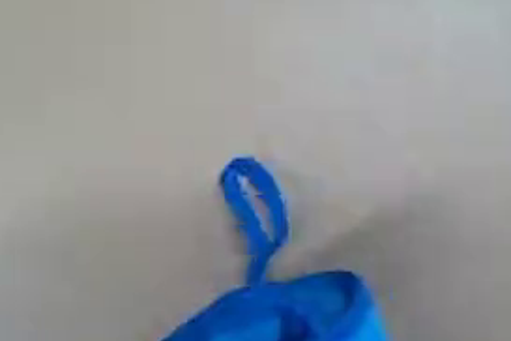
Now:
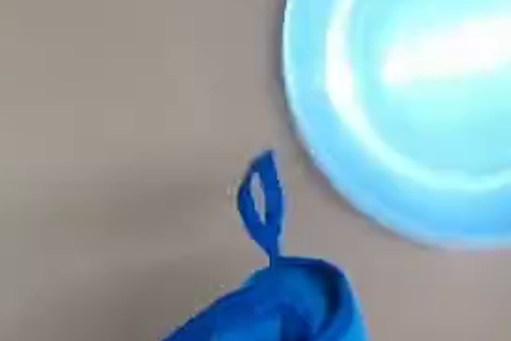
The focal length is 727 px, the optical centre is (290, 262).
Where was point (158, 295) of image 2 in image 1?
[150, 133]
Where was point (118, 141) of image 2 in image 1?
out of view
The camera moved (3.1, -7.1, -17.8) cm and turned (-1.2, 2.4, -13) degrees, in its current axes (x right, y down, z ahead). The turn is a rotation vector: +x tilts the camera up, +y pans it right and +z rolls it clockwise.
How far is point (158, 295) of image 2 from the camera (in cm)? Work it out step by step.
Match in image 1: (150, 133)
Lens distortion: small
Corrected for the turn = (150, 133) rotated by (1.2, -2.4, 13) degrees = (153, 84)
Parallax in y = 84 - 295 = -211 px
Pixels from centre = 84 - 262 = -178 px
Depth = (focal length * move down - pixels from centre * move ahead) / parallax = (727 * (-7.1) - (-178) * (-17.8)) / (-211) = (-5161.7 - 3168.4) / (-211) = -8330.1 / (-211) = 39.5 cm
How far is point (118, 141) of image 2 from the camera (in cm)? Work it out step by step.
Match in image 1: out of view, so can't triangulate
Depth: about 38.1 cm
